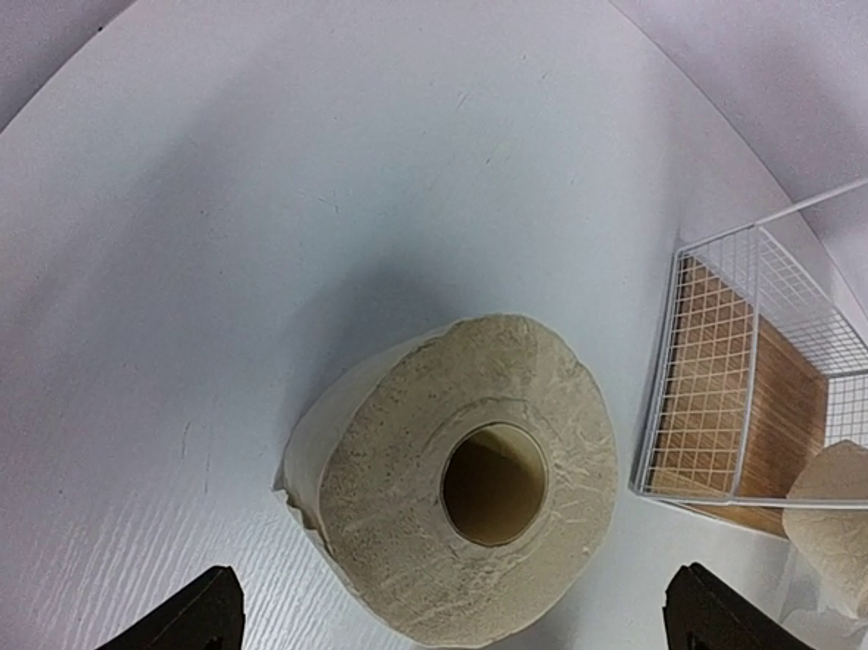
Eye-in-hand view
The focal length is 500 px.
### How far am I from the roll at [502, 518], measured at the fingertips?
(a) 483 mm
(b) 143 mm
(c) 78 mm
(d) 263 mm
(c) 78 mm

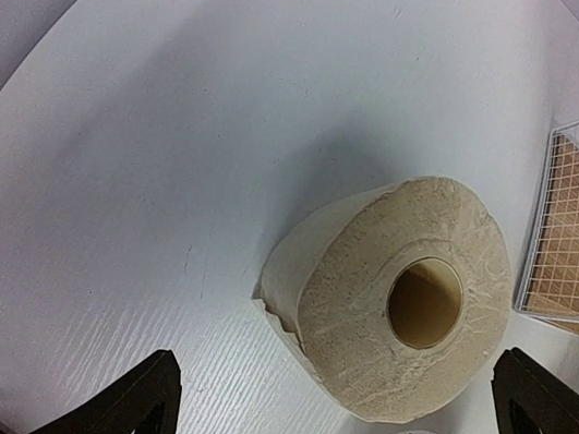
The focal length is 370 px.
### How far am I from the roll at [386, 290], measured at the fingertips?
(a) 20 mm
(b) 35 mm
(c) 60 mm
(d) 12 mm
(c) 60 mm

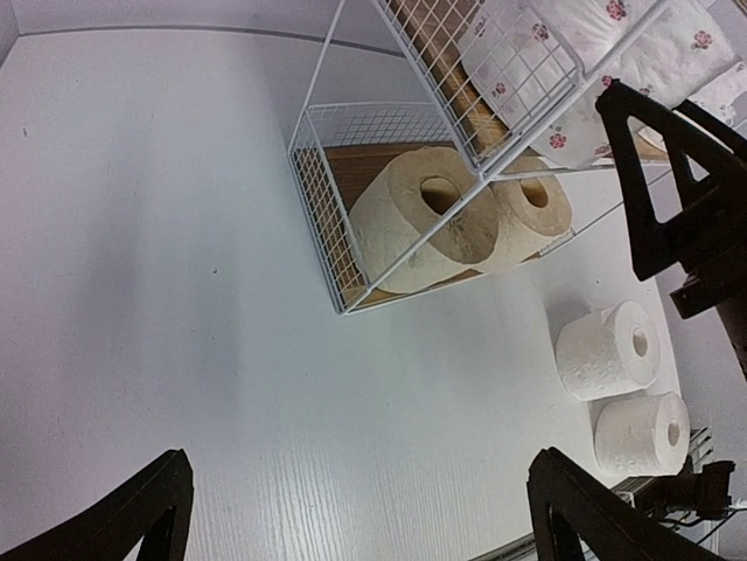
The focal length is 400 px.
### How far am I from the white roll at [608, 351], measured at the fingertips?
(a) 273 mm
(b) 181 mm
(c) 411 mm
(c) 411 mm

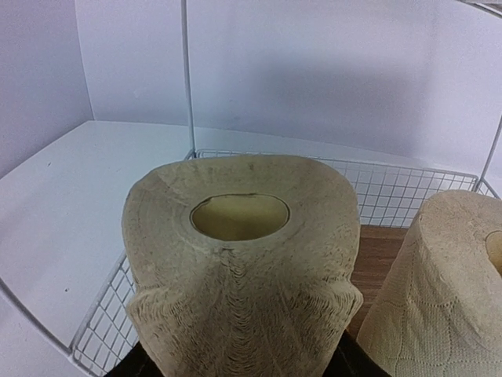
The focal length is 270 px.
### How far am I from the beige roll at [241, 243], measured at the fingertips?
(a) 68 mm
(b) 10 mm
(c) 36 mm
(d) 19 mm
(c) 36 mm

